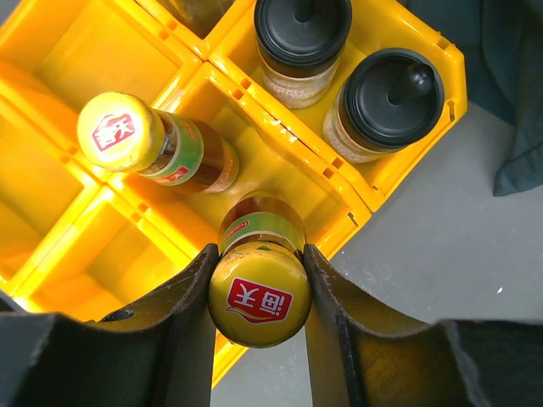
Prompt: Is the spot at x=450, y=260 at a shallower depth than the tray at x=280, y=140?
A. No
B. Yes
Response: A

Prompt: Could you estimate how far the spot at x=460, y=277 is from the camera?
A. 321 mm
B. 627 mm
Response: A

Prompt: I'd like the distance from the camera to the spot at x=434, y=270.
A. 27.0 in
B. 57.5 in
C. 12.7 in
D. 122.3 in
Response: C

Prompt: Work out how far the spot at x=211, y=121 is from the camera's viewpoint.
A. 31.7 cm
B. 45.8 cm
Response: A

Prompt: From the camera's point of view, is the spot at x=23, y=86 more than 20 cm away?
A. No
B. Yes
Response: B

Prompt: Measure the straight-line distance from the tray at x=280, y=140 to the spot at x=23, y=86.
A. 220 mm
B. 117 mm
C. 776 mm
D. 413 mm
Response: A

